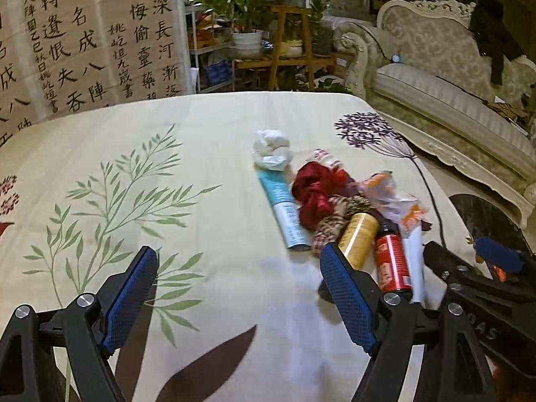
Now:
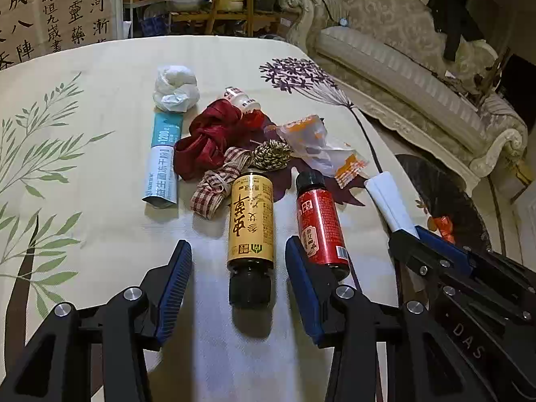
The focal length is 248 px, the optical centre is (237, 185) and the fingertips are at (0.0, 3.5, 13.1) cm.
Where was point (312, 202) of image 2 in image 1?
[386, 244]
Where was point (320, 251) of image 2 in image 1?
[392, 281]
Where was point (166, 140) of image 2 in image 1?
[283, 197]
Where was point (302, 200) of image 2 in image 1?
[379, 244]
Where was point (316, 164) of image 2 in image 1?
[388, 213]
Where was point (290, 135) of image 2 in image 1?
[368, 190]
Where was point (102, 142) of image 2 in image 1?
[212, 193]
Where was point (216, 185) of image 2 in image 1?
[329, 232]
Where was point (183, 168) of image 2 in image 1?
[307, 221]
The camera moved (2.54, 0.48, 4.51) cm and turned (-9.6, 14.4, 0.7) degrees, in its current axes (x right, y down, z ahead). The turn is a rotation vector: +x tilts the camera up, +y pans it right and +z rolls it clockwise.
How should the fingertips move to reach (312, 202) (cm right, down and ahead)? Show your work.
Same point in image 1: (386, 244)
Lens distortion: too large to triangulate
Depth ≈ 13.5 cm
Right of the camera = (x - centre x) × depth / focal length = (312 - 237) × 13.5 / 248 = 4.1 cm
Down from the camera = (y - centre y) × depth / focal length = (202 - 185) × 13.5 / 248 = 0.9 cm
Offset = (right, down, depth) - fingertips = (4.1, 0.9, 13.5) - (0.0, 3.5, 13.1) = (4.1, -2.6, 0.4) cm
Between the fingers? no
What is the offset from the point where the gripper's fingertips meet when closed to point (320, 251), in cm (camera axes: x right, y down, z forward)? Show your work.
Same point in image 1: (392, 281)
Lens distortion: too large to triangulate
Depth ≈ 11.3 cm
Right of the camera ≈ 4.0 cm
Down from the camera ≈ 3.2 cm
Offset = (right, down, depth) - fingertips = (4.0, 3.2, 11.3) - (0.0, 3.5, 13.1) = (4.0, -0.3, -1.8) cm
Between the fingers? maybe
